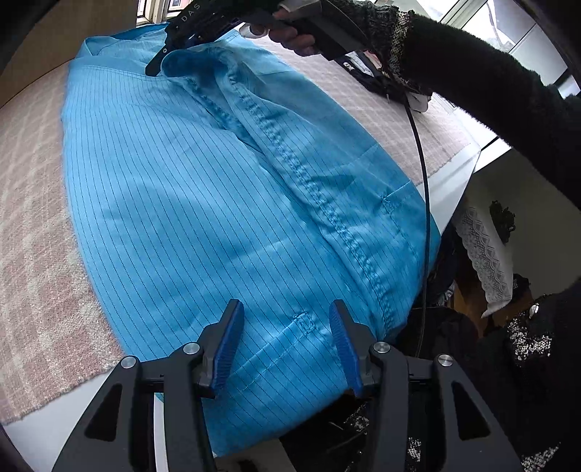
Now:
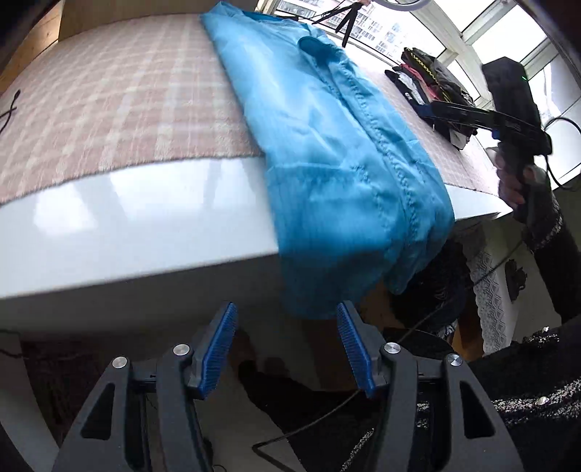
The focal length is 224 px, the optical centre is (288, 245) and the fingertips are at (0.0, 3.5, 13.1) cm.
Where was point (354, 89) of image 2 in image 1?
[256, 112]
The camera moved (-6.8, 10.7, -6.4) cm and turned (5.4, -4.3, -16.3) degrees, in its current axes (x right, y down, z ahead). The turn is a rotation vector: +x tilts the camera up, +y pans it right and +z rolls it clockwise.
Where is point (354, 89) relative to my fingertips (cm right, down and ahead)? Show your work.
Same point in image 1: (256, 112)
Lens distortion: too large to triangulate
Depth ≈ 22.9 cm
Right of the camera ≈ 8.6 cm
Down from the camera ≈ -20.1 cm
From the fingertips = (right, down, depth) - fingertips = (8.6, -20.1, 22.9) - (0.0, 3.5, 13.1) = (8.6, -23.6, 9.8) cm
Between the fingers? no
